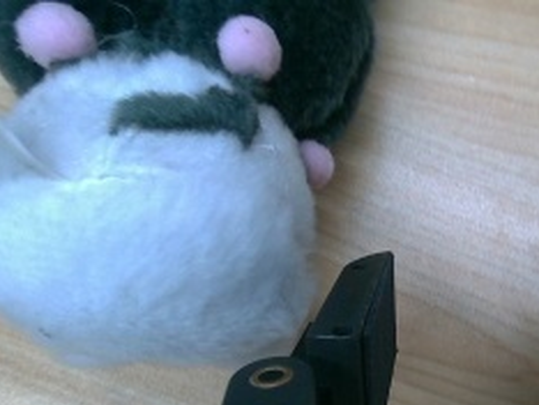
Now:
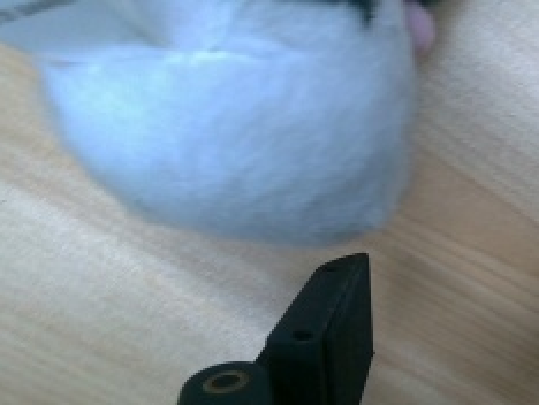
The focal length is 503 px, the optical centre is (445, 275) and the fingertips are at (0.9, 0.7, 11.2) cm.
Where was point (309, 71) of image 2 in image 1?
[189, 185]
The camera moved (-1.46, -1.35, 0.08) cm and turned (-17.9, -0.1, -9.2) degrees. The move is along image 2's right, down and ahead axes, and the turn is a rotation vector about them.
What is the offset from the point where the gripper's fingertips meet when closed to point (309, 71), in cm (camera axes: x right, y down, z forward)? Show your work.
In image 1: (189, 185)
Lens distortion: small
Corrected for the turn = (189, 185) rotated by (17.9, 0.1, 9.2) degrees = (191, -40)
Disparity in x = 191 - 309 = -118 px
Pixels from centre = 191 - 445 = -254 px
Depth = (focal length * move right - pixels from centre * move ahead) / disparity = (503 * (-1.46) - (-254) * 0.08) / (-118) = (-734.38 - (-20.32)) / (-118) = -714.06 / (-118) = 6.1 cm
Right of the camera = (x - centre x) * depth / focal length = (309 - 445) * 6.1 / 503 = -1.6 cm
Down from the camera = (y - centre y) * depth / focal length = (71 - 275) * 6.1 / 503 = -2.5 cm
From the fingertips = (right, down, depth) - fingertips = (-1.6, -2.5, 6.1) - (0.9, 0.7, 11.2) = (-2.5, -3.2, -5.1) cm
Would closing now pinch that exact spot? no
